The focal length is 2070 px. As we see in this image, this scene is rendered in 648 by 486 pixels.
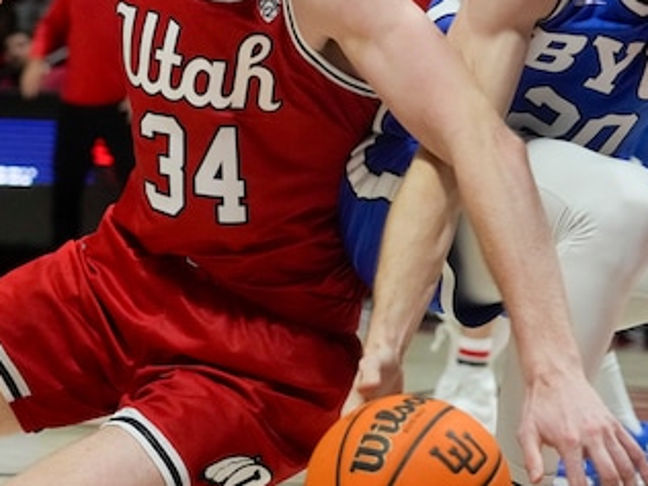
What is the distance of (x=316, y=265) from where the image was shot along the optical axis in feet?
12.7

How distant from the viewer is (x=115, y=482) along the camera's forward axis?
360 cm

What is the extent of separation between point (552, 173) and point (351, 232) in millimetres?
415

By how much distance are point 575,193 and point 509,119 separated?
382mm

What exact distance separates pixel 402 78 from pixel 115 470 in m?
0.86

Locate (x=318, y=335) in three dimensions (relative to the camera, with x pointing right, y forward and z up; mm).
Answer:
(-10, 3919, -175)

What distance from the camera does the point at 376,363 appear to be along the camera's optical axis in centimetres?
316

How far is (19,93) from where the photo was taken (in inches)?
456

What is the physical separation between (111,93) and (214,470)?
7.09 meters

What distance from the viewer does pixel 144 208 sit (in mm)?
3946

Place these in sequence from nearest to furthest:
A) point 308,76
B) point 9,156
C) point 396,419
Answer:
point 396,419 → point 308,76 → point 9,156

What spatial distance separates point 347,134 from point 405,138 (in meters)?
0.11

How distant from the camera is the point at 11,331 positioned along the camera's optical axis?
12.8 ft

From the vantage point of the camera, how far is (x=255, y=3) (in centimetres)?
372

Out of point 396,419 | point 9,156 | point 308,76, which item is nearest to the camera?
point 396,419

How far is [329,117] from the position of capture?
148 inches

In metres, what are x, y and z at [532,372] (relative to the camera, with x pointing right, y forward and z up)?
(0.31, 3.11, -0.19)

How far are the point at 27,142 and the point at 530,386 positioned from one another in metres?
8.77

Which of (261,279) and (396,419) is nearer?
(396,419)

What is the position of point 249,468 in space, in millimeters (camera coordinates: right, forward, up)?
(-136, 3765, -409)

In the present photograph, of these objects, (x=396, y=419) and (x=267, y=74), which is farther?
(x=267, y=74)

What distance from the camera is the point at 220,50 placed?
375cm
